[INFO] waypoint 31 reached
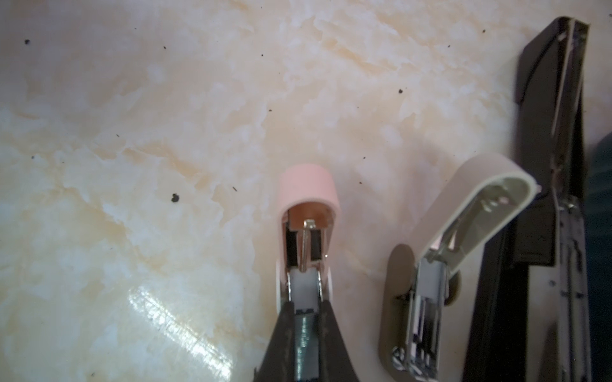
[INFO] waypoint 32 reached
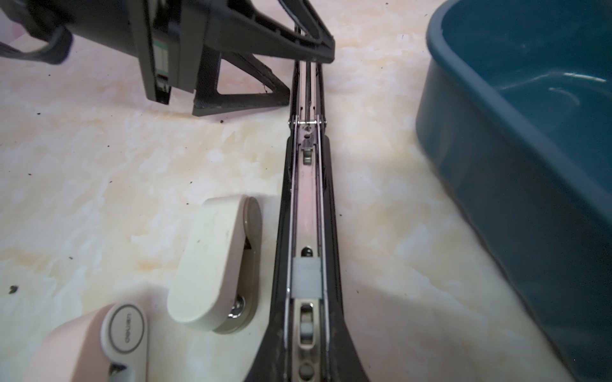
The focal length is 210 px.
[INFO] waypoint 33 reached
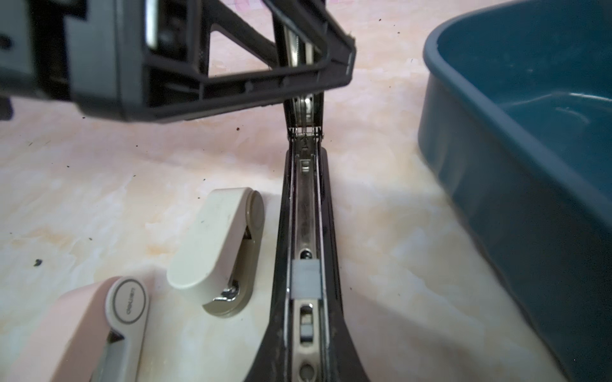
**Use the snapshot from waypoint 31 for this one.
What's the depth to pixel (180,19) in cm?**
16.6

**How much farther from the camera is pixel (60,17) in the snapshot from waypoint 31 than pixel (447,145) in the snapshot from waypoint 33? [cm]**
4.7

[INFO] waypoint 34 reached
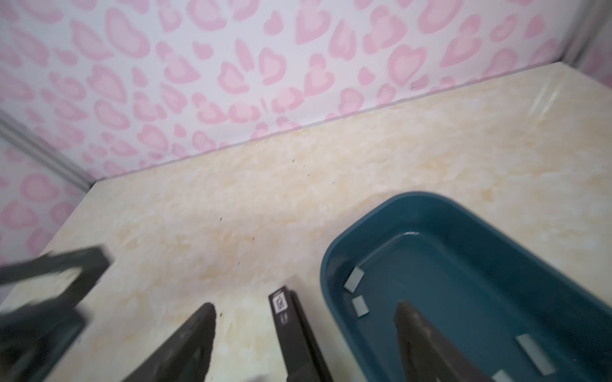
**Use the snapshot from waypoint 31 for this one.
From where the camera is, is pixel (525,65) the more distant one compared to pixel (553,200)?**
yep

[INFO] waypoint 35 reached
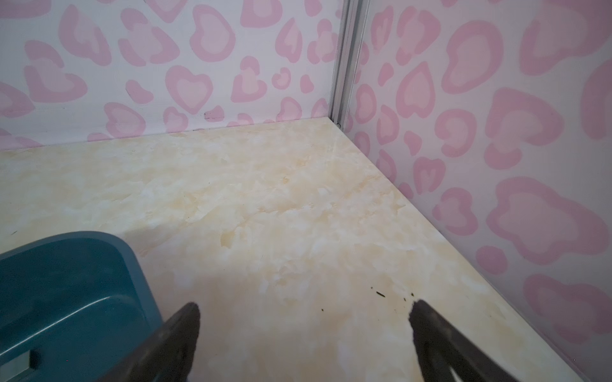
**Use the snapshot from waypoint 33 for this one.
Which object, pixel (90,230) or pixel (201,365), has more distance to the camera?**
pixel (90,230)

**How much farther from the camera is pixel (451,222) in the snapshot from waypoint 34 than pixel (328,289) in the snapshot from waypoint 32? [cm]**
14.7

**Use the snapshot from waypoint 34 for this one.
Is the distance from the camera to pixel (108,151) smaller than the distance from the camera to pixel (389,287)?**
nope

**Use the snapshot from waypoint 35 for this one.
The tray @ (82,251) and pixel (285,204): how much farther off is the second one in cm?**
12.0

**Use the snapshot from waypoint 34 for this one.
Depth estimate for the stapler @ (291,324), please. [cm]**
21.6

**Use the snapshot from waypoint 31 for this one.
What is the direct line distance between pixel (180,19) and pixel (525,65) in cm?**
27.7

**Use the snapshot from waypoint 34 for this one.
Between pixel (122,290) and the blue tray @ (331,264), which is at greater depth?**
pixel (122,290)

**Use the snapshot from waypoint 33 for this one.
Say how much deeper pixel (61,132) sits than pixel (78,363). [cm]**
18.0

